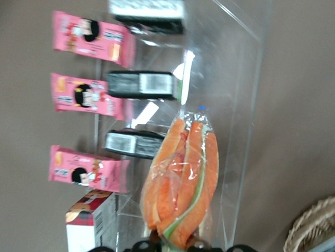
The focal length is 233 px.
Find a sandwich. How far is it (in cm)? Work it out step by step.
Pixel: (182, 184)
Edge pixels: (150, 167), (214, 189)
Size in the image = √((214 - 150)² + (189 - 167)²) = 68 px
Real size ≈ 4.4 cm
Distance = focal length × real size / size in the image = 233 × 4.4 / 68 = 15.1 cm
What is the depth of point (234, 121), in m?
0.387
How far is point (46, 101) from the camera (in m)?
0.412
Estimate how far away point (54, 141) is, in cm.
42.4
